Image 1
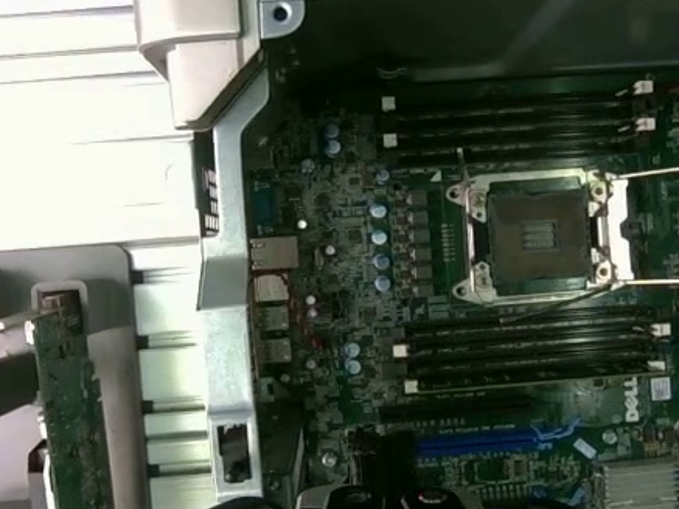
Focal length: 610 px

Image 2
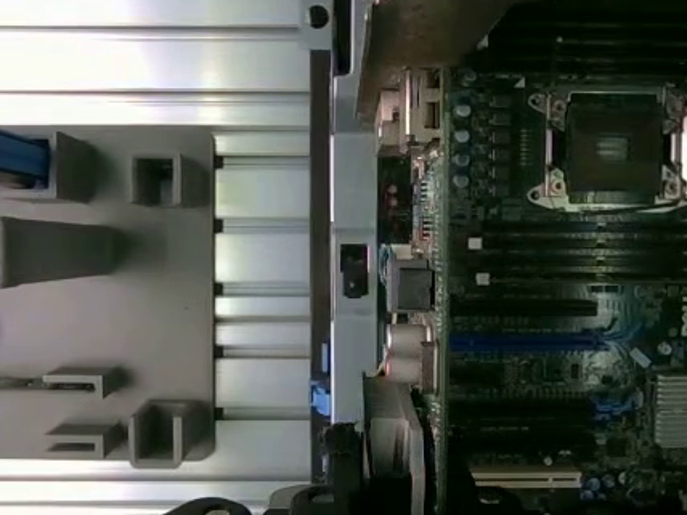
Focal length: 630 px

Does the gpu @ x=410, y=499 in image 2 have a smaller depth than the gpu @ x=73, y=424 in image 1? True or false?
True
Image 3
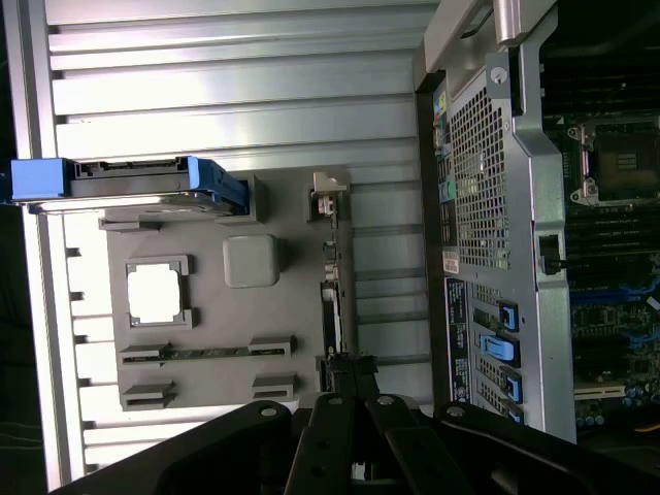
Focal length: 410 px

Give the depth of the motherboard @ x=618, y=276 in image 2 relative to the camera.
Around 37.6 cm
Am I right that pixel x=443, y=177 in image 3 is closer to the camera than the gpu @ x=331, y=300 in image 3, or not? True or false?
False
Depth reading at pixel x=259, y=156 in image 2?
Around 39.6 cm
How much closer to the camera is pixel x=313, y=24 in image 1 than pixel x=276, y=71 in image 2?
16.8 cm
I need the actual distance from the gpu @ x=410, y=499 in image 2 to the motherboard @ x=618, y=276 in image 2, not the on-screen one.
Around 30.2 cm
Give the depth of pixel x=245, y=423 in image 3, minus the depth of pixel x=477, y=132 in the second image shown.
-27.9 cm
